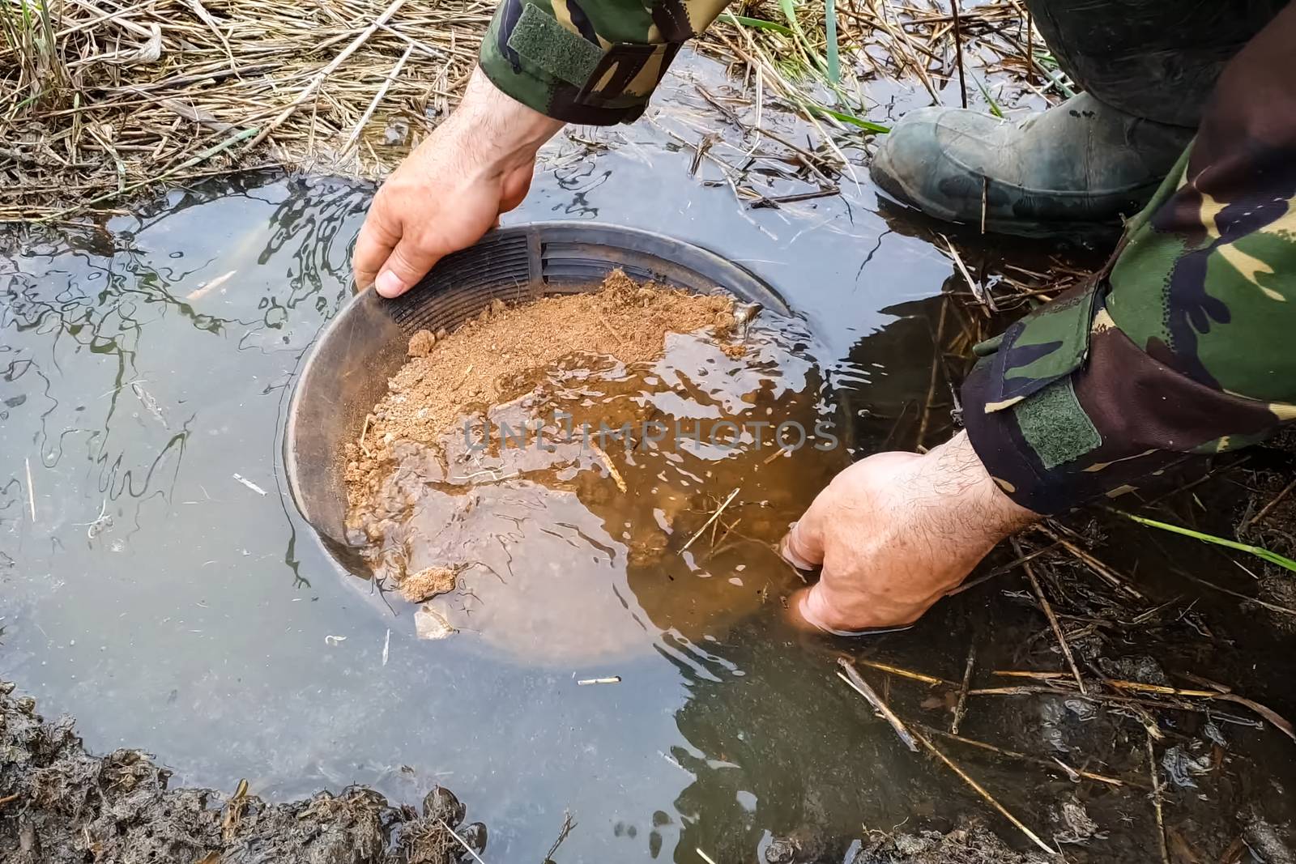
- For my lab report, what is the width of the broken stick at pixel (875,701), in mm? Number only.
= 7
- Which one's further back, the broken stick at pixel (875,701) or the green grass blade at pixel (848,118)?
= green grass blade
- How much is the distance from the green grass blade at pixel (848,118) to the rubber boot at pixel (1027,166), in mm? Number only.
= 146
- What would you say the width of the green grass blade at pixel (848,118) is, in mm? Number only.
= 7
